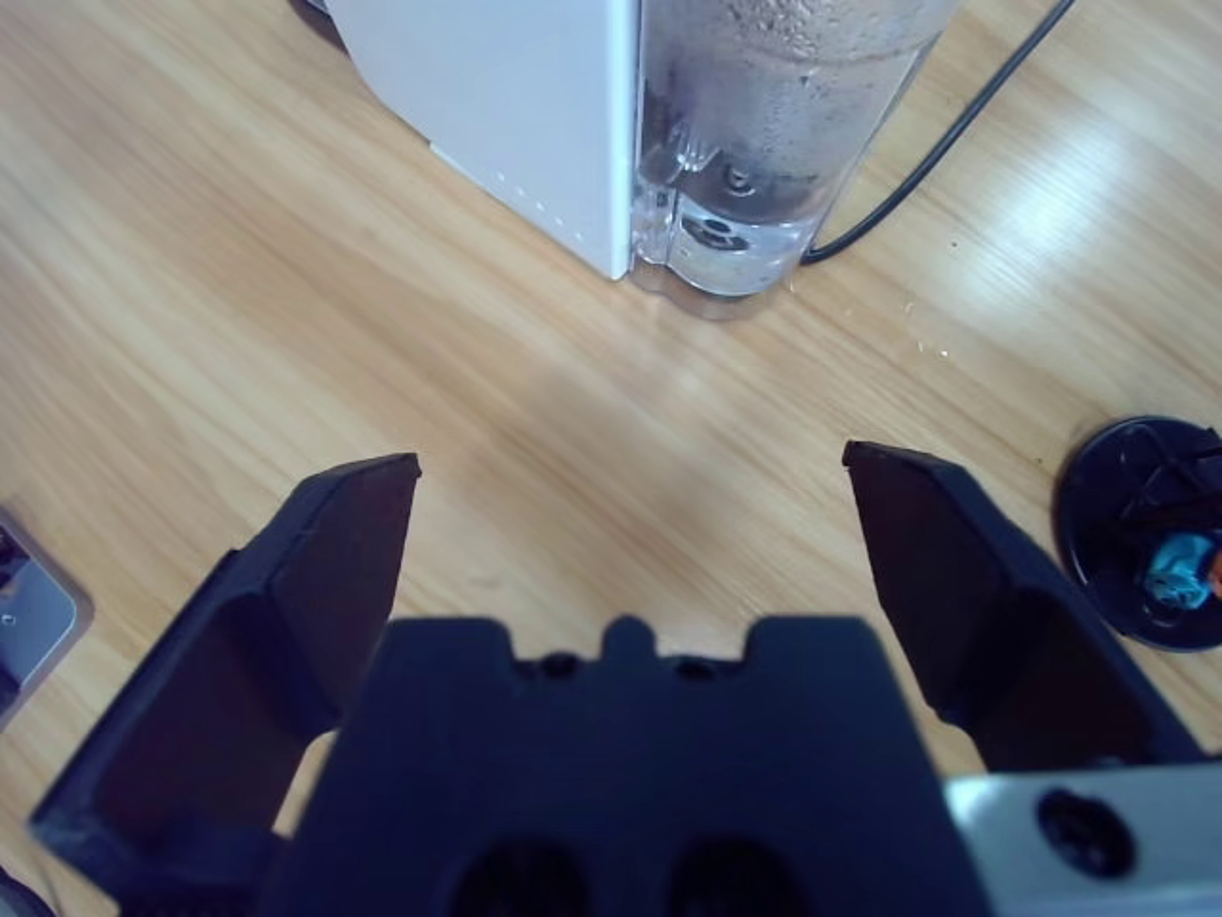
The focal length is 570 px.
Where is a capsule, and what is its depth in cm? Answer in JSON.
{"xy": [1184, 570], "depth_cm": 22.3}
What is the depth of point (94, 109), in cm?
29.9
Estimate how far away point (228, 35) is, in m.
0.310
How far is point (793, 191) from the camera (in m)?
0.194
